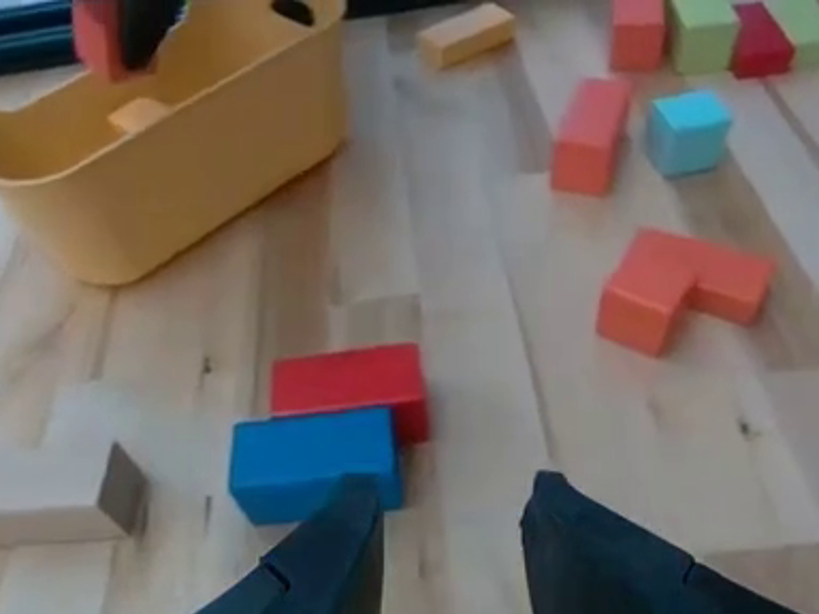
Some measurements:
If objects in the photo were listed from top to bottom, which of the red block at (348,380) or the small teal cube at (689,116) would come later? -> the red block
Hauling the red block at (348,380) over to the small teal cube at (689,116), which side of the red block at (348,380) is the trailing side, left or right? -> left
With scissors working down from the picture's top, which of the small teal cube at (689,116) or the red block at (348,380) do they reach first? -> the small teal cube
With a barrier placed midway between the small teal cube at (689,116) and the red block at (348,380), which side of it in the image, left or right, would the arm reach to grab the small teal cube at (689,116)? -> right
